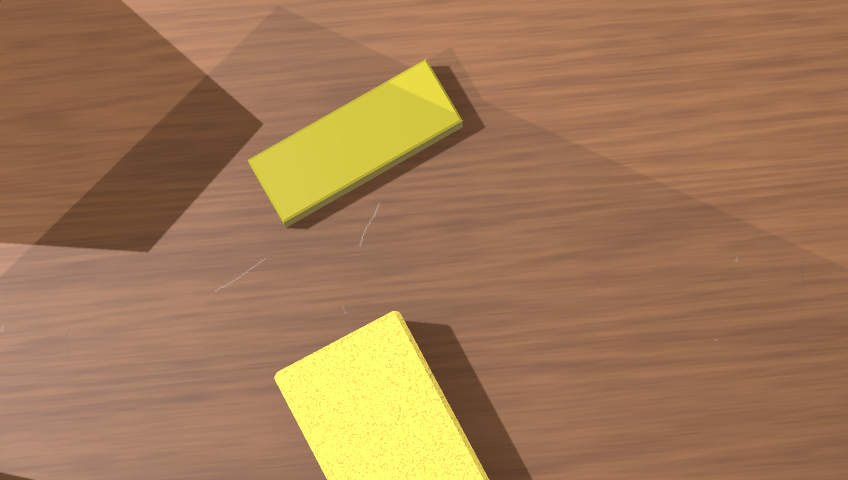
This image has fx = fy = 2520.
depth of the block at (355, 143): 1027 mm.
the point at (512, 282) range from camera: 1035 mm.
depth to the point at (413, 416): 993 mm.
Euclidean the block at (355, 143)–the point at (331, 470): 135 mm.
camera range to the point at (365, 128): 1028 mm.
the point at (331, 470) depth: 990 mm.
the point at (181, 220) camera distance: 1039 mm.
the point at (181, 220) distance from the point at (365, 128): 86 mm.
